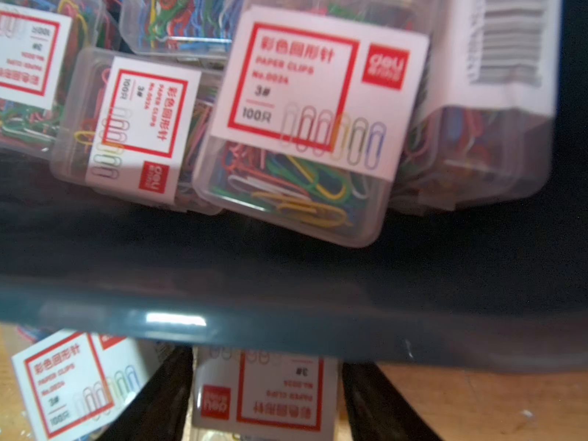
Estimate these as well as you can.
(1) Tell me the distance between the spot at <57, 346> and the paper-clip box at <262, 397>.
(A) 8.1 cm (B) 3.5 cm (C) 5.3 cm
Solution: A
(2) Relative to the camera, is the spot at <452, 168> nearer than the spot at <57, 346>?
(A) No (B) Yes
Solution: B
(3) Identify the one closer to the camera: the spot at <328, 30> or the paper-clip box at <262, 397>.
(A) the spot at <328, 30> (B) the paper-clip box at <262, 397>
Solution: A
